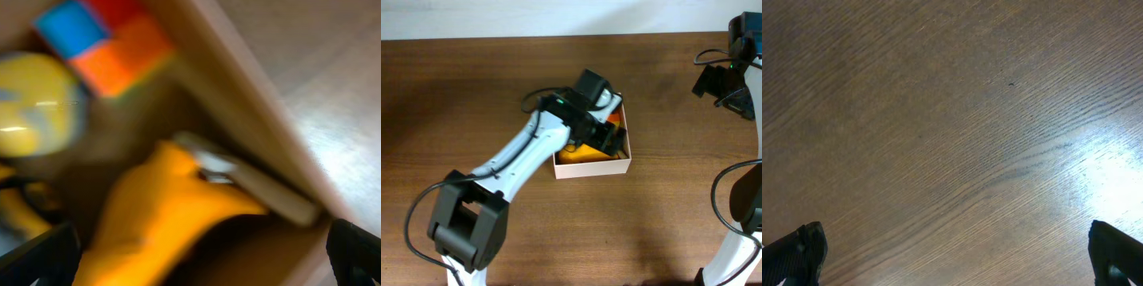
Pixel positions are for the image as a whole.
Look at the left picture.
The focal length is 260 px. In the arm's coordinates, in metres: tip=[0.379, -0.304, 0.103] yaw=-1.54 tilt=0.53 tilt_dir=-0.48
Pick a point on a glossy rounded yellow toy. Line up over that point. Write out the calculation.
Glossy rounded yellow toy: pixel (18, 106)
Spot straight below the gripper: (179, 204)
Offset right in the picture ≈ -0.077 m
Offset up in the picture ≈ 0.050 m
Picture right, in the arm's axes = (cos(yaw), sin(yaw)) = (cos(-1.54), sin(-1.54)) = (0.031, -1.000)
Picture up, in the arm's axes = (-sin(yaw), cos(yaw)) = (1.000, 0.031)
Move = offset right * picture right + offset up * picture up = -0.077 * (0.031, -1.000) + 0.050 * (1.000, 0.031) = (0.048, 0.079) m
Goal = tip + move = (0.379, -0.304) + (0.048, 0.079) = (0.427, -0.225) m
Length of the move = sqrt(0.048^2 + 0.079^2) = 0.092 m
Lined up already (within 0.02 m)? 0.092 >= 0.02, so no
